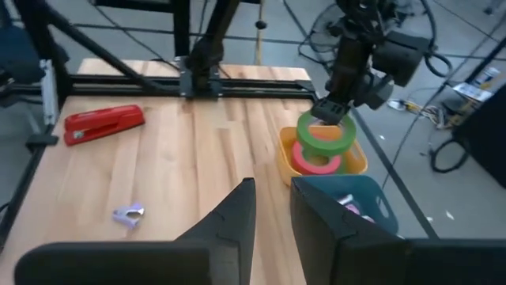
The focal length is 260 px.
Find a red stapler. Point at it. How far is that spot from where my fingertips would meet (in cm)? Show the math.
Where the fingertips would meet: at (275, 188), depth ≈ 10.9 cm
Red stapler: at (90, 125), depth ≈ 59.4 cm
Forward = object depth − fingertip depth = 59.4 − 10.9 = 48.5 cm
Right of the fingertips ≈ -38.4 cm
Down from the fingertips ≈ -6.2 cm
Straight-line distance = √(forward² + right² + down²) = √(48.5² + (-38.4)² + (-6.2)²) = 62.2 cm
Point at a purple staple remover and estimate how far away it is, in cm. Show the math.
Location: (123, 214)
Opposite edges: (119, 208), (139, 218)
Size in pixels = √((139 − 119)² + (218 − 208)²) = 22 px
Real size ≈ 4.3 cm
Distance = focal length × real size / size in pixels = 260 × 4.3 / 22 = 50.8 cm
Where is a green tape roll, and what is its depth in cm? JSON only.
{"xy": [322, 147], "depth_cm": 53.7}
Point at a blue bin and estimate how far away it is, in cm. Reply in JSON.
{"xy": [337, 185], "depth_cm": 58.4}
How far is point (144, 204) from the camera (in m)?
0.529
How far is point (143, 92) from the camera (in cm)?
73.4
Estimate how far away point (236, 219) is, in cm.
6.8
